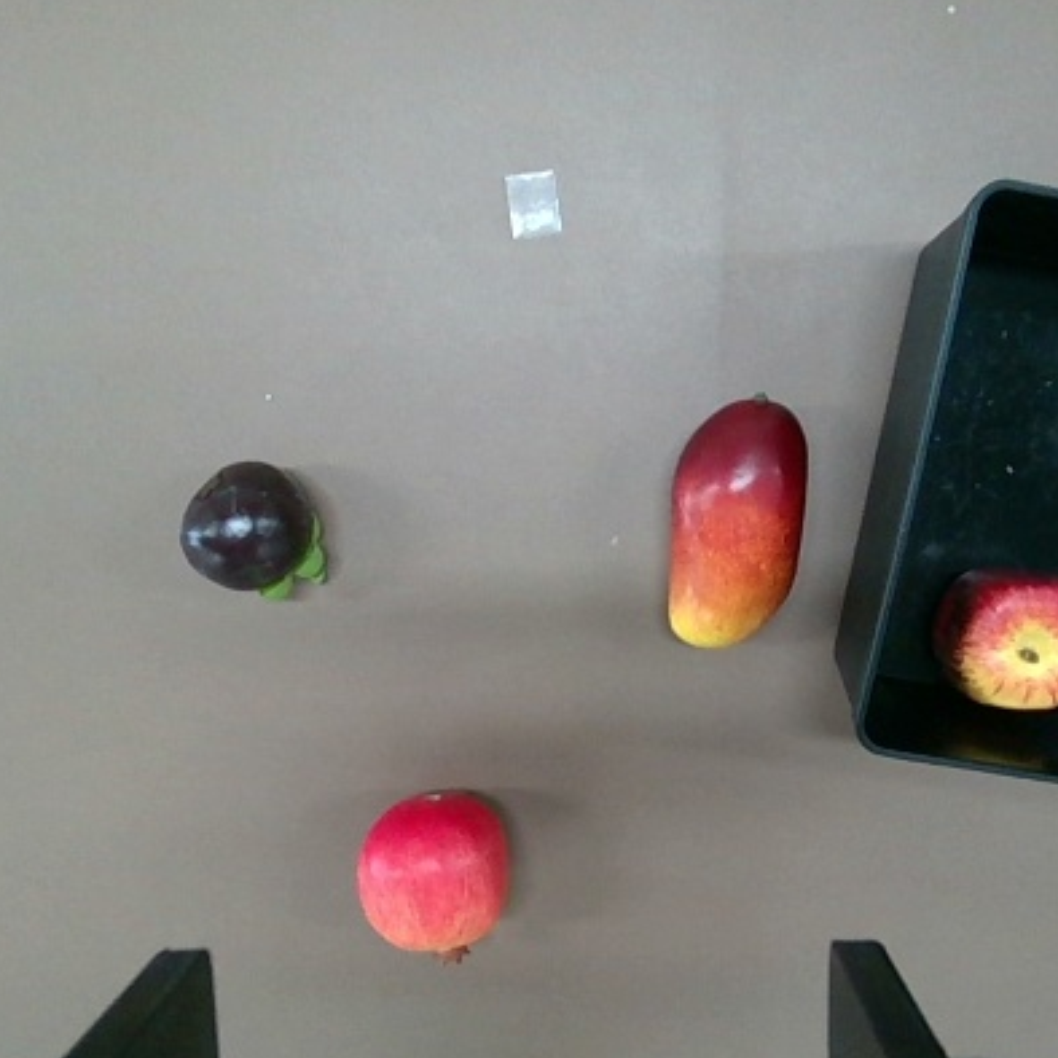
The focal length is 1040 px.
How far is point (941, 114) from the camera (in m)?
0.494
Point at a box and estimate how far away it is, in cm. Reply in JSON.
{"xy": [908, 433], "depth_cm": 44.8}
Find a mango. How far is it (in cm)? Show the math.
Position in the image: (742, 519)
Opposite edges: (730, 645), (745, 401)
Size in pixels = sqrt((745 - 730)^2 + (645 - 401)^2) = 244 px
Actual size: about 11.5 cm
Depth = focal length * actual size / size in pixels = 1040 * 11.5 / 244 = 49.0 cm
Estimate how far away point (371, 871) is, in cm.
51.1
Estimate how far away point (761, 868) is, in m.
0.567
